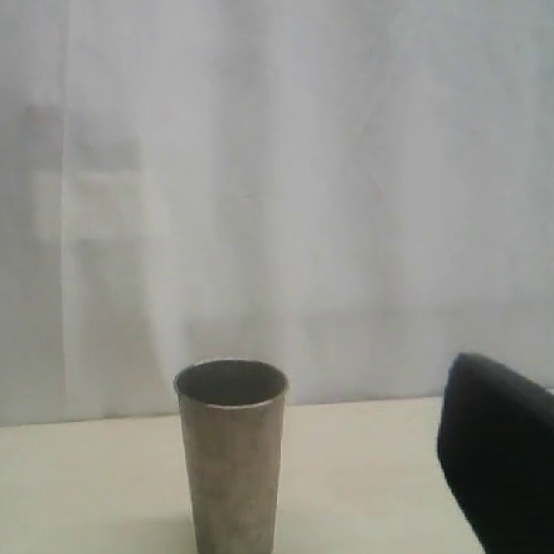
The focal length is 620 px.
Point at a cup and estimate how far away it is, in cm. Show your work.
Position in the image: (232, 463)
Edge pixels: (186, 466), (280, 466)
Apparent size = 280 − 186 = 94 px
Real size ≈ 7.2 cm
Distance = focal length × real size / apparent size = 620 × 7.2 / 94 = 47.5 cm
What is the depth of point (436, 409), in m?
0.730
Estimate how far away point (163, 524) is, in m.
0.540
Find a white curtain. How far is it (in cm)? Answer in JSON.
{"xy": [280, 183], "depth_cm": 69.0}
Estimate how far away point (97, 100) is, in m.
0.655
